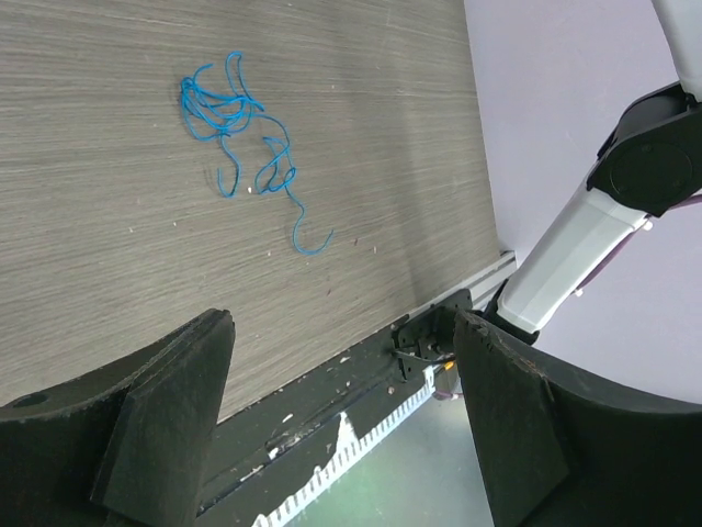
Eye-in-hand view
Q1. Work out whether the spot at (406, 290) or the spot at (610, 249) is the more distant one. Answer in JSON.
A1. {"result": "spot at (406, 290)"}

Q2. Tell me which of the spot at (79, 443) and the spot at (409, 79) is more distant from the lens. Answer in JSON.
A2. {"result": "spot at (409, 79)"}

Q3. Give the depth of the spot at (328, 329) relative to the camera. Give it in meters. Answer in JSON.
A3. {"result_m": 0.466}

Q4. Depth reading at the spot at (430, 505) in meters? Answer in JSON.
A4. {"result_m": 0.594}

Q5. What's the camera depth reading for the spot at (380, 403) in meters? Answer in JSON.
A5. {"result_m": 0.522}

